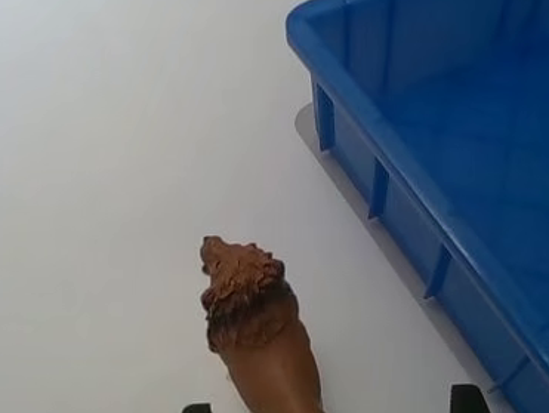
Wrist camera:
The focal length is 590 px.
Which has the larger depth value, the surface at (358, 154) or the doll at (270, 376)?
the surface at (358, 154)
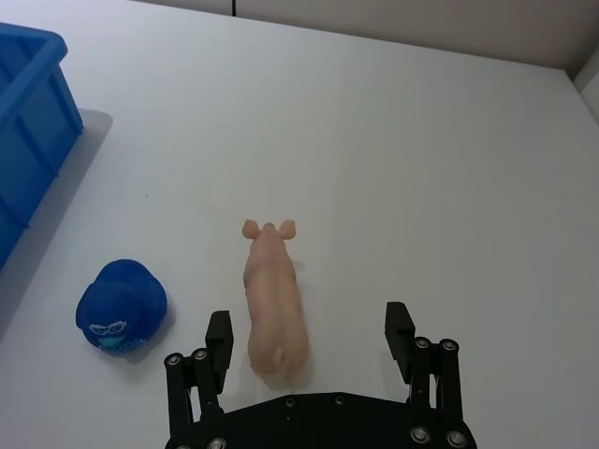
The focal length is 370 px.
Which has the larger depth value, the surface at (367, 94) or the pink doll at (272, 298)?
the surface at (367, 94)
